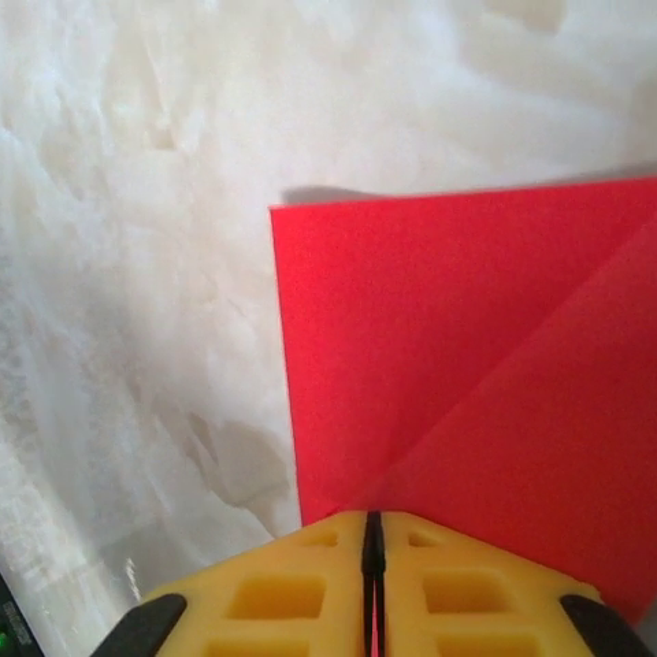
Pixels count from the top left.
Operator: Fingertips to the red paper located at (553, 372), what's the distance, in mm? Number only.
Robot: 46
